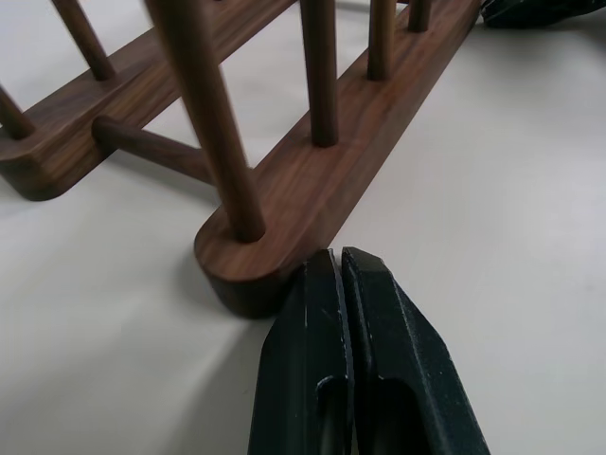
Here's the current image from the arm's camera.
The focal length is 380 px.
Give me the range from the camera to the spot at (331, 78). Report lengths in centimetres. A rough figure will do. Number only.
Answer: 10
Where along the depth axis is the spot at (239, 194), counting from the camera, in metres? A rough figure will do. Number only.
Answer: 0.08
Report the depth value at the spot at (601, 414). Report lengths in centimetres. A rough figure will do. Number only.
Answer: 8
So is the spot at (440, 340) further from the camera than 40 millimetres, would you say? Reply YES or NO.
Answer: YES
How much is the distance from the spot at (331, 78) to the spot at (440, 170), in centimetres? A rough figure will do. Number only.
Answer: 6
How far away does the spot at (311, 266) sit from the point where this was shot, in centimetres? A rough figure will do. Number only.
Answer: 9
